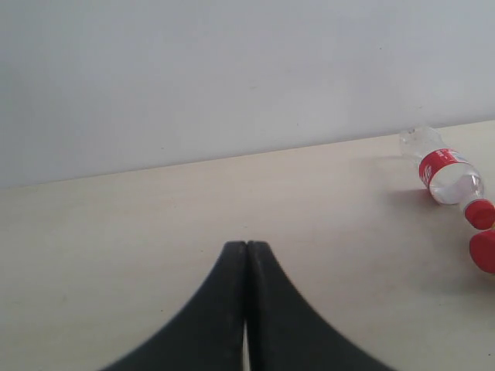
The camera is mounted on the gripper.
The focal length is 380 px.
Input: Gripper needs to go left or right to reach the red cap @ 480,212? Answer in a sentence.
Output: With the gripper as reference, the red cap @ 480,212 sits to the right.
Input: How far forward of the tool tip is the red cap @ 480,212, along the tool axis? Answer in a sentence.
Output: The axial distance from the jaws to the red cap @ 480,212 is 25.7 cm.
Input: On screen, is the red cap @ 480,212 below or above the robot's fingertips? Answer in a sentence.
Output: In the picture, the red cap @ 480,212 is above the robot's fingertips.
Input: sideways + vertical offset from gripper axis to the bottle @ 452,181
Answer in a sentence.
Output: The in-plane displacement from the gripper axis to the bottle @ 452,181 amounts to 25.5 cm to the right and 11.0 cm down.
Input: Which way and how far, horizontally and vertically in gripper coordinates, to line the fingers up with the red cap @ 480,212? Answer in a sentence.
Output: The alignment correction needed for the red cap @ 480,212 in gripper coordinates is 24.2 cm to the right and 11.1 cm down.
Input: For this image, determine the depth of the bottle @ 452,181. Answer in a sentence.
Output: The distance from the camera to the bottle @ 452,181 is 47.7 cm.
